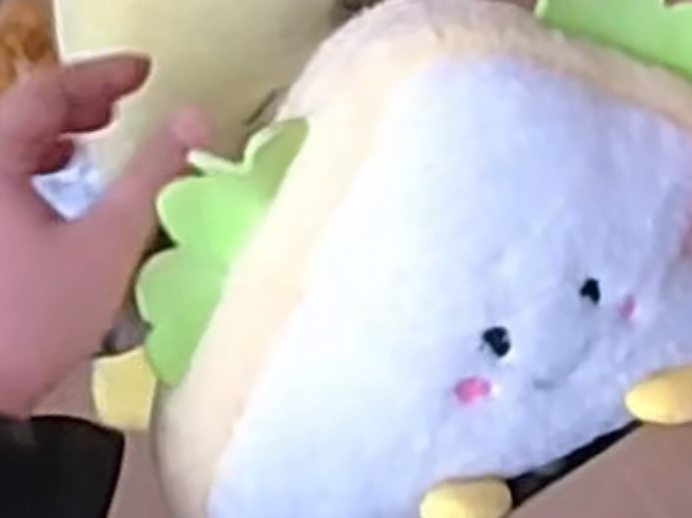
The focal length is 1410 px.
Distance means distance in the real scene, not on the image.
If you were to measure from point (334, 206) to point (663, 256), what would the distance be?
0.099 metres

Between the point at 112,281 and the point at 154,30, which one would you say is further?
the point at 154,30

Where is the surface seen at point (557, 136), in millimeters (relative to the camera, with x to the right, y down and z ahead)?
(59, -34, 389)

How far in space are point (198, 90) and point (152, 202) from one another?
0.143m

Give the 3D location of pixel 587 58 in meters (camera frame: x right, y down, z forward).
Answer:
(0.070, -0.058, 0.404)

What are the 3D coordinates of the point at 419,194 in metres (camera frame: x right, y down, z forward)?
(0.020, -0.018, 0.382)

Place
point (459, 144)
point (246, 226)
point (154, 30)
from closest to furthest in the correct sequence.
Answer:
point (459, 144) < point (246, 226) < point (154, 30)

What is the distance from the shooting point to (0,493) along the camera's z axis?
38.3cm

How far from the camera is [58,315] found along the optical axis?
1.327 feet

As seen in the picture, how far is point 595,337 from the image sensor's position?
0.409 m

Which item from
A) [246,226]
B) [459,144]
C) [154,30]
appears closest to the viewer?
[459,144]

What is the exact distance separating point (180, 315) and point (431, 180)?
93mm

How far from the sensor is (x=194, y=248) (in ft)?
1.398

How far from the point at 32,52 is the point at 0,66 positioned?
1.7cm

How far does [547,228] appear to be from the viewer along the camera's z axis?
0.390 metres

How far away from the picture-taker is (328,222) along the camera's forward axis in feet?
1.279

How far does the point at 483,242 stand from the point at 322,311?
4.9 cm

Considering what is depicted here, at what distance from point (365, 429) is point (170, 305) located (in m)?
0.070

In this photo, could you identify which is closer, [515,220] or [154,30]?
[515,220]

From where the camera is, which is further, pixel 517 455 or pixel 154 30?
pixel 154 30

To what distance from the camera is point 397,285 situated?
38.8cm

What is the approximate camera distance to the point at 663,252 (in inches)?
16.07

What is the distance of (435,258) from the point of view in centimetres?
38.6
